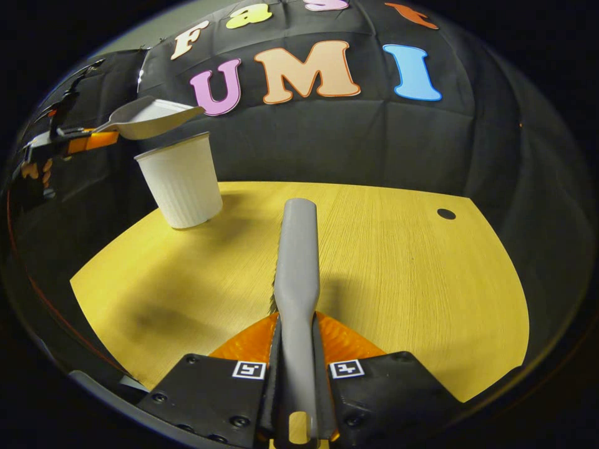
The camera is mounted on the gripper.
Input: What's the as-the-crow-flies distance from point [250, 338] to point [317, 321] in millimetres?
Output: 41 mm
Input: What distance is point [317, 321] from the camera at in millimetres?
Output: 106 mm
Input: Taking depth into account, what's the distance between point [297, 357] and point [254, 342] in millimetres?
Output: 24 mm
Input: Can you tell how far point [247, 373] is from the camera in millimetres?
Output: 54 mm
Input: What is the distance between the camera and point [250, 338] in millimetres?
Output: 88 mm
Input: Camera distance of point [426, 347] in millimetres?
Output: 148 mm
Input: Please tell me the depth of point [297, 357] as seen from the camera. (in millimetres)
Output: 77 mm
